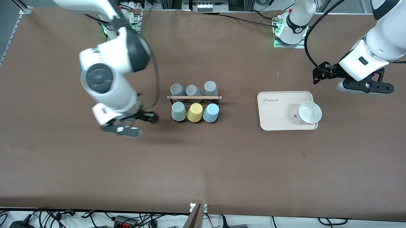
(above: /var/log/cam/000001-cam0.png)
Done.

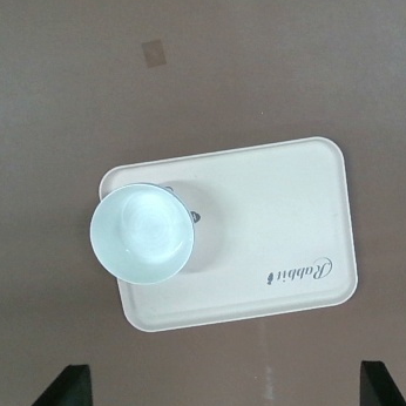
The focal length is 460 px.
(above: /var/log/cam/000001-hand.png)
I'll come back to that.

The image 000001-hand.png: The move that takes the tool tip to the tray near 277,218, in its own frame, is 1.4 in to the right, 0.1 in up and 16.5 in forward.
